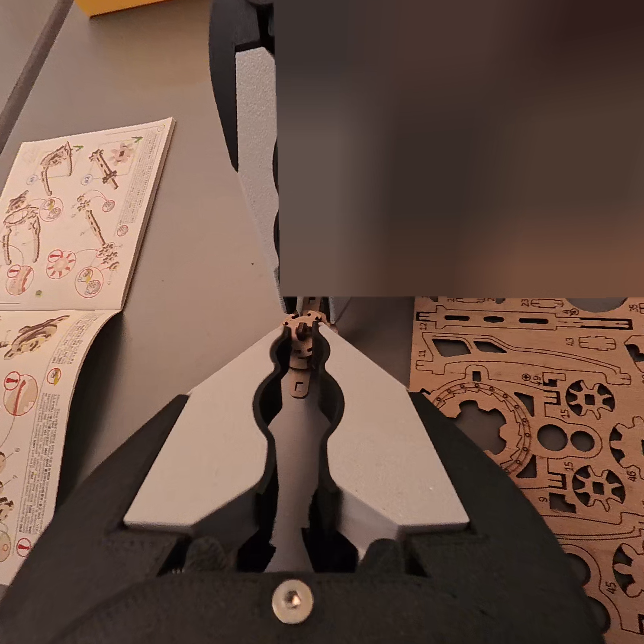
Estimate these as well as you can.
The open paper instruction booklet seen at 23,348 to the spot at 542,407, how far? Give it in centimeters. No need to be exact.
Best guess: 26 centimeters.
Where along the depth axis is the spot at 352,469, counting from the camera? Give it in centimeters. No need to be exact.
Depth: 7 centimeters.
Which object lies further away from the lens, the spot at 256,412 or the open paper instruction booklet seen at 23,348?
The open paper instruction booklet seen at 23,348 sits farther back.
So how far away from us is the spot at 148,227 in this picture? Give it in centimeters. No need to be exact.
Somewhere near 23 centimeters.
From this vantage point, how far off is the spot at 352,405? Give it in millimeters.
It's roughly 90 millimeters from the lens.
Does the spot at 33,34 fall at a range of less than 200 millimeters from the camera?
nope
